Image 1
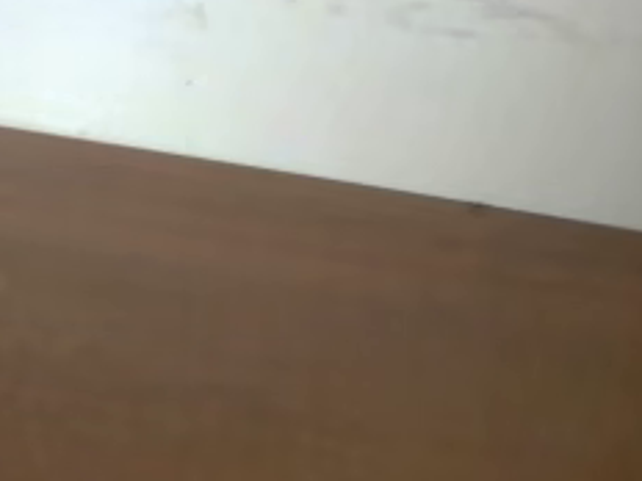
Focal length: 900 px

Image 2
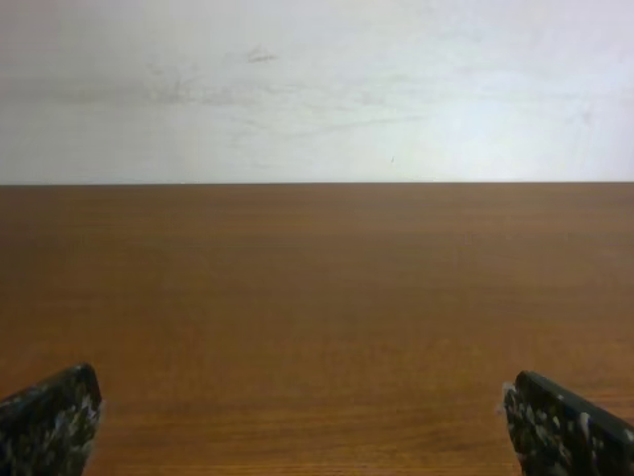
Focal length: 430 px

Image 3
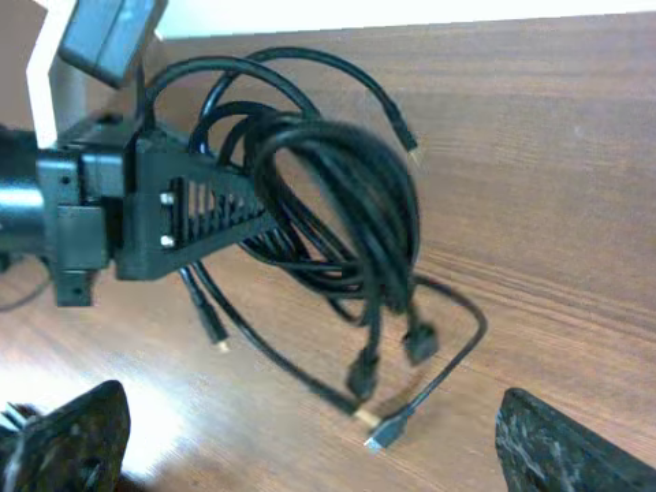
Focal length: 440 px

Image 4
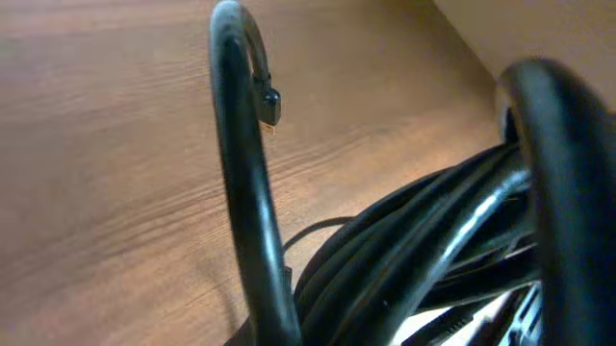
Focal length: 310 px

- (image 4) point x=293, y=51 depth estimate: 19.9 inches.
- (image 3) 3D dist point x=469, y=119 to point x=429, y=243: 7.2 inches.
